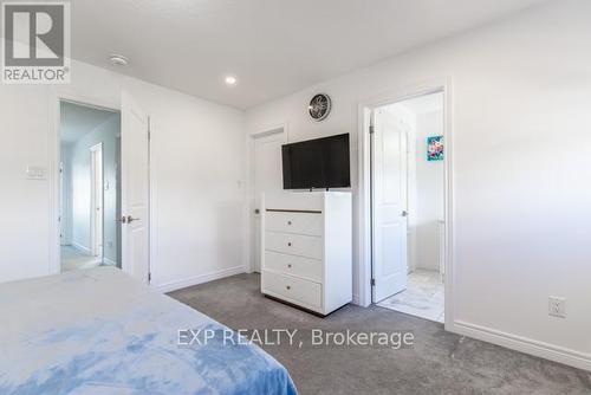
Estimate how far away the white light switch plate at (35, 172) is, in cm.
236.1
